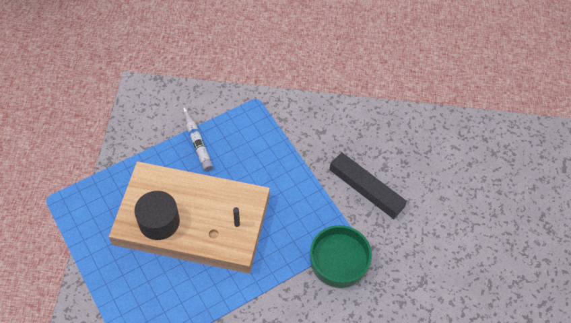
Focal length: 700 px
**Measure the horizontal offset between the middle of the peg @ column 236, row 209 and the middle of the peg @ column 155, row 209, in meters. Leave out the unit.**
0.104

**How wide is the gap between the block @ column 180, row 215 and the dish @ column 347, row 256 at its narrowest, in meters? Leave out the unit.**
0.072

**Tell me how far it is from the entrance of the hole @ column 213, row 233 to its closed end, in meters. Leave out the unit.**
0.008

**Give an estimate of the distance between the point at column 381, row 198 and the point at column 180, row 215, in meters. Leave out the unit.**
0.277

